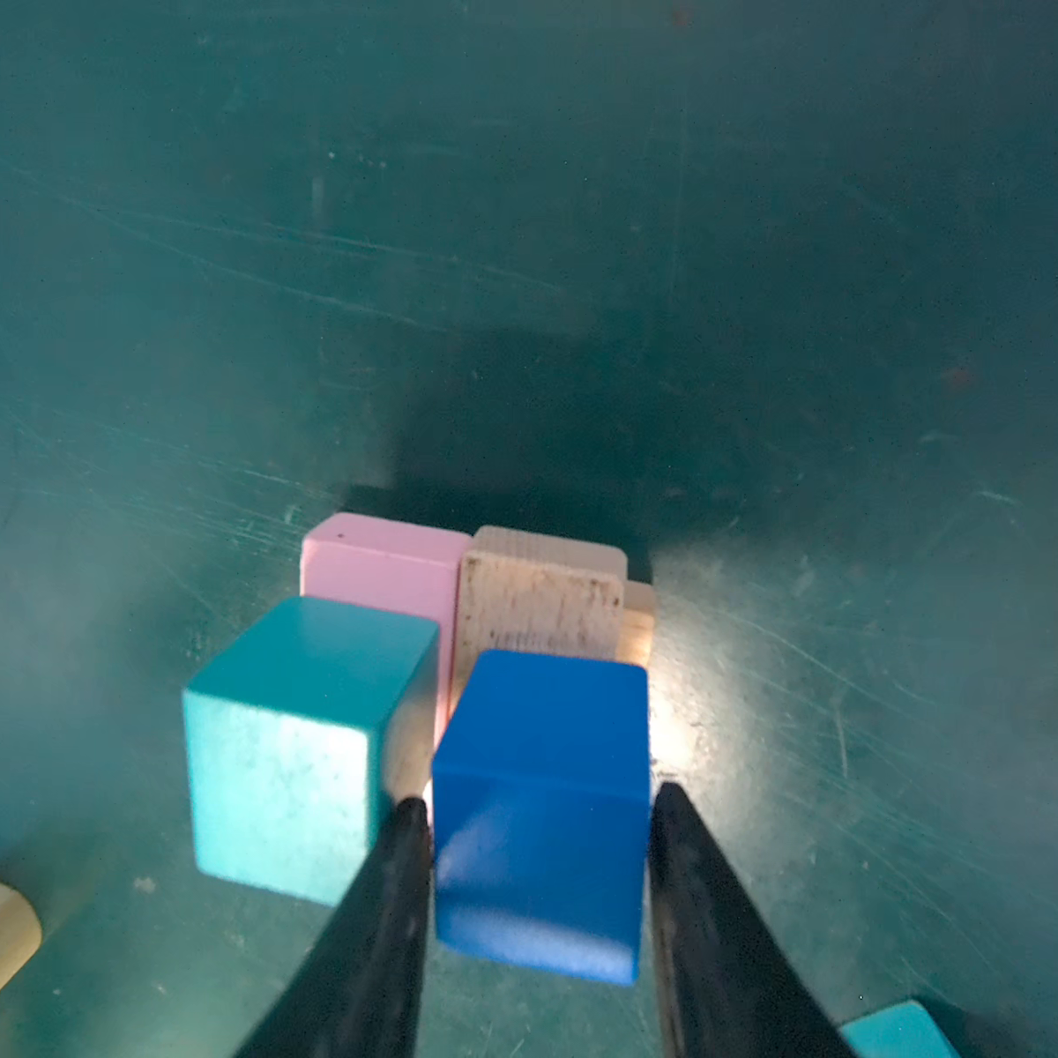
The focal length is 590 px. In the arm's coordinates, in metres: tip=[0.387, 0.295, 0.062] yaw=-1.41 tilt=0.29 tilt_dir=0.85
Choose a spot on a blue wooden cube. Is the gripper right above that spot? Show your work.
Blue wooden cube: at (544, 787)
Spot straight below the gripper: (516, 827)
Offset right in the image ≈ 0.006 m
Offset up in the image ≈ 0.020 m
Image right, in the arm's axes = (cos(yaw), sin(yaw)) = (cos(-1.41), sin(-1.41)) = (0.160, -0.987)
Image up, in the arm's axes = (-sin(yaw), cos(yaw)) = (0.987, 0.160)
Move = offset right × image right + offset up × image up = 0.006 × (0.160, -0.987) + 0.020 × (0.987, 0.160) = (0.021, -0.003) m
Target = tip + move = (0.387, 0.295) + (0.021, -0.003) = (0.408, 0.292) m
Distance to move = √(0.021² + (-0.003)²) = 0.021 m
Lined up (within 0.02 m)? 0.021 ≥ 0.02, so no
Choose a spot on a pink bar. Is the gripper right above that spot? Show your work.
Pink bar: at (379, 563)
Spot straight below the gripper: (516, 827)
Offset right in the image ≈ -0.028 m
Offset up in the image ≈ 0.034 m
Image right, in the arm's axes = (cos(yaw), sin(yaw)) = (cos(-1.41), sin(-1.41)) = (0.160, -0.987)
Image up, in the arm's axes = (-sin(yaw), cos(yaw)) = (0.987, 0.160)
Move = offset right × image right + offset up × image up = -0.028 × (0.160, -0.987) + 0.034 × (0.987, 0.160) = (0.029, 0.033) m
Target = tip + move = (0.387, 0.295) + (0.029, 0.033) = (0.416, 0.328) m
Distance to move = √(0.029² + 0.033²) = 0.044 m
Lined up (within 0.02 m)? 0.044 ≥ 0.02, so no
